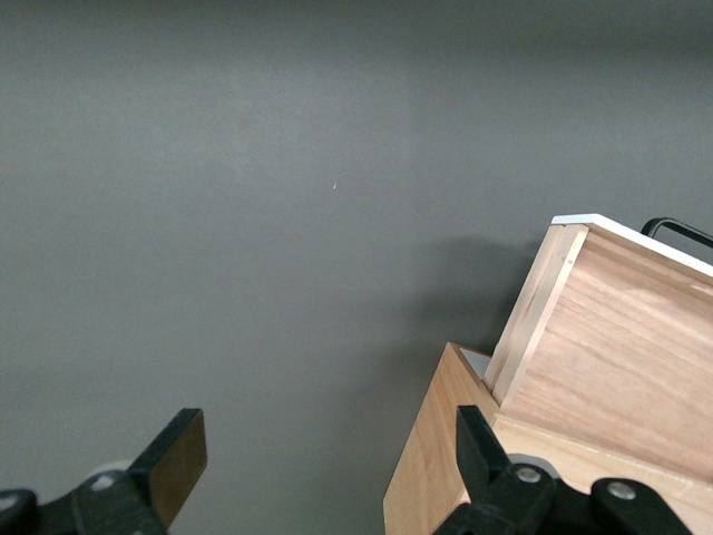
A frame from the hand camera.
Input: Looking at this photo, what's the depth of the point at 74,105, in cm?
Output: 52.5cm.
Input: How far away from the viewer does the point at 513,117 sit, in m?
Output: 0.529m.
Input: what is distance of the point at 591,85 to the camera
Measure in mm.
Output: 523mm.
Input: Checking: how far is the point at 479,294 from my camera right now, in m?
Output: 0.569m.
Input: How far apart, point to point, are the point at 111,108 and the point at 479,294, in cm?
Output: 51.8cm.
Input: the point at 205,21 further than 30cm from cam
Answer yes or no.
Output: Yes.
